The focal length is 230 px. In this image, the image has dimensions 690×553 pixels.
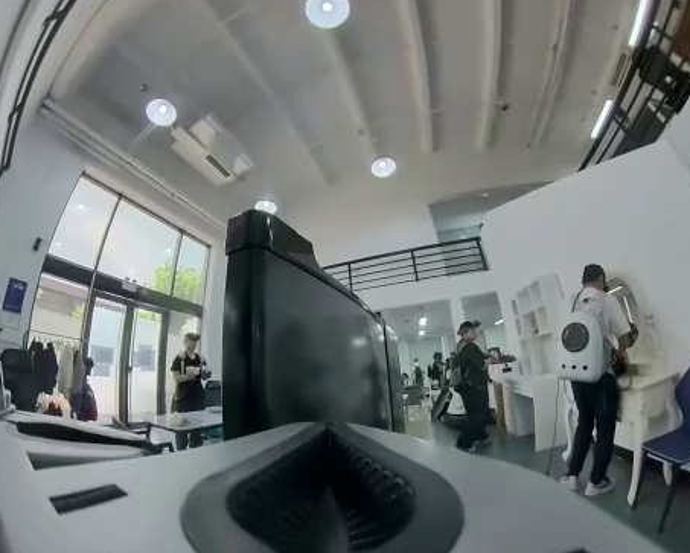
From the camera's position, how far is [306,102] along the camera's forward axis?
13.919 feet

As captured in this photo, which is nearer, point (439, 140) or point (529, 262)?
point (529, 262)

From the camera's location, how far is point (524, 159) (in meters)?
4.800

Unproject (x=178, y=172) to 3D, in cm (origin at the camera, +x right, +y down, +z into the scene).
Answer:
(-357.7, -239.7, 425.4)

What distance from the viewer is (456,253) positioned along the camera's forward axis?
4.879 meters

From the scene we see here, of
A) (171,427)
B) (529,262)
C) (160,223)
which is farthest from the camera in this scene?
(160,223)

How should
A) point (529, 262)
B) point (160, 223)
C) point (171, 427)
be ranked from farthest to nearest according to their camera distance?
point (160, 223), point (529, 262), point (171, 427)

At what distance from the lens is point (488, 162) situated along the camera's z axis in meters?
5.117

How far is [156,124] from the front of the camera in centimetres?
306.0

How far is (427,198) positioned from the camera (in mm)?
5456

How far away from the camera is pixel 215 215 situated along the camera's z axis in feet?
17.022

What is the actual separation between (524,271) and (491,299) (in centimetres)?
175.6

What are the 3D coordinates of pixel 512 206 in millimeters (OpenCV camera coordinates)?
(2354, -1048, 2874)

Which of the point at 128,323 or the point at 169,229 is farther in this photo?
the point at 169,229

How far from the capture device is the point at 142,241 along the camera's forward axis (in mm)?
3851

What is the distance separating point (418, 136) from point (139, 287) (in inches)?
273.50

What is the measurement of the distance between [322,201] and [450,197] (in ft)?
10.852

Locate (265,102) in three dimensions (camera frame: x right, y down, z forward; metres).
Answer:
(-1.518, -3.536, 4.015)

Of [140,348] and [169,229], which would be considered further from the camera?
[169,229]

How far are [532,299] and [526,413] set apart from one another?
1514 millimetres

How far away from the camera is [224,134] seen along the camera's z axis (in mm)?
3819

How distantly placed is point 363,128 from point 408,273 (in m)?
3.328

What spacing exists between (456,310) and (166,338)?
6.018m
